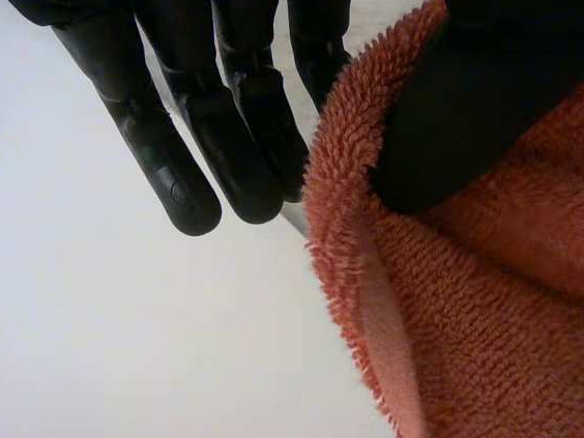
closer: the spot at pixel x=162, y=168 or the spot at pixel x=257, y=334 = the spot at pixel x=162, y=168
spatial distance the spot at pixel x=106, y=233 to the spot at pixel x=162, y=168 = 55.0 cm
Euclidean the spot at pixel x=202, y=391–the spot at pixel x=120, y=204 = 30.3 cm
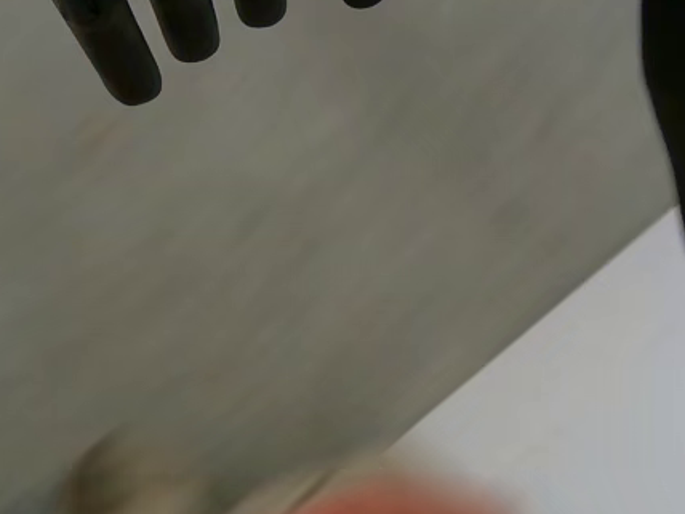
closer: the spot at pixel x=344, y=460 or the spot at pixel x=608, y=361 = the spot at pixel x=608, y=361
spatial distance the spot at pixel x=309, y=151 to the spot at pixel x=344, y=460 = 30.7 cm
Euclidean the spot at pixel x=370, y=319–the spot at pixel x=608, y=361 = 23.0 cm
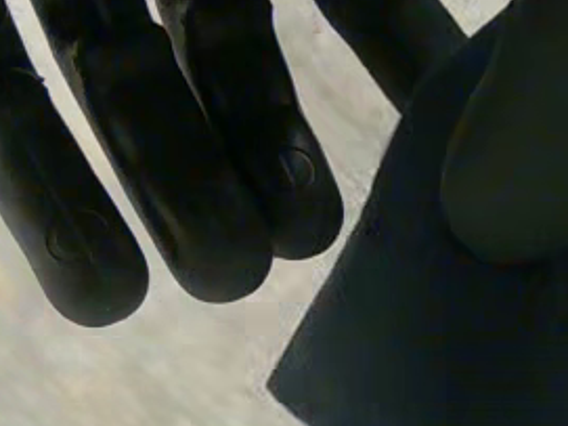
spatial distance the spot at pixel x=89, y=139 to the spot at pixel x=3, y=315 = 16.7 cm
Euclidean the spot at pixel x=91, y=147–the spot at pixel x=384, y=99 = 26.3 cm
